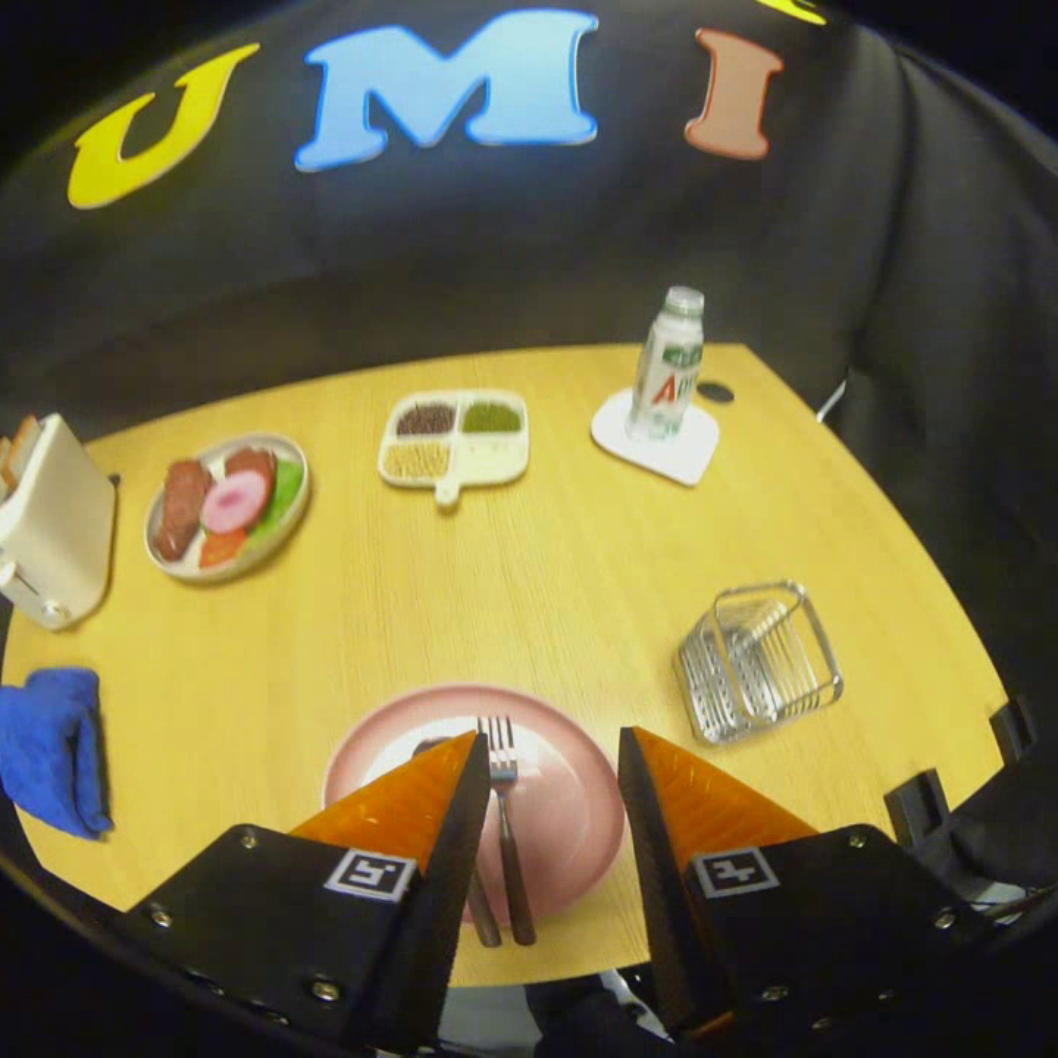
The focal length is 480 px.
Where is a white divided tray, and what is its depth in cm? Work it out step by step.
Pixel: (473, 457)
Edge pixels: (379, 448), (528, 448)
Size in the image = 528 - 379 = 149 px
True size ~ 16.5 cm
Depth = focal length * true size / size in the image = 480 * 16.5 / 149 = 53.2 cm
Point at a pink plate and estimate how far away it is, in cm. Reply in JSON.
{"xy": [566, 798], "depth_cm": 27.3}
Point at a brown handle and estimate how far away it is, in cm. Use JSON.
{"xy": [507, 839], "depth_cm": 24.9}
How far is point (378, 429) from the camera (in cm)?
53.2
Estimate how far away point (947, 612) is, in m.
0.393
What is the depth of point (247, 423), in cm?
53.1
